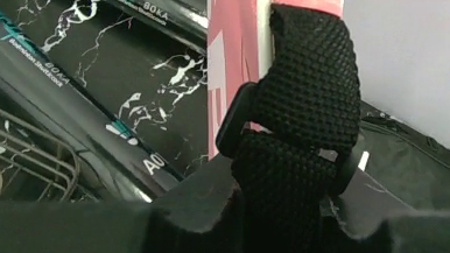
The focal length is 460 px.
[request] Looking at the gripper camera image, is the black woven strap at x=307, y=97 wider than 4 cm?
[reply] No
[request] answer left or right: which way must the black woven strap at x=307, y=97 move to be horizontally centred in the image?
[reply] Left
